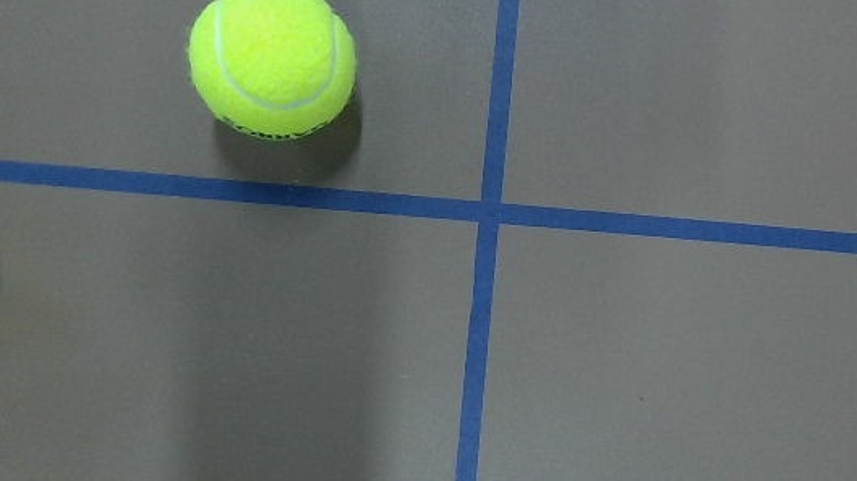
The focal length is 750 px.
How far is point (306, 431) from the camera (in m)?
0.35
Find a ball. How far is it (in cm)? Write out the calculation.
Position in the image: (271, 55)
Endpoints: (211, 111), (332, 10)
Apparent span = sqrt((332 - 211)**2 + (111 - 10)**2) = 158 px
Actual span ~ 6.5 cm
Depth = focal length * actual span / apparent span = 750 * 6.5 / 158 = 30.9 cm
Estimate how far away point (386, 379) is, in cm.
35.8
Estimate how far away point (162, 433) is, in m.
0.35
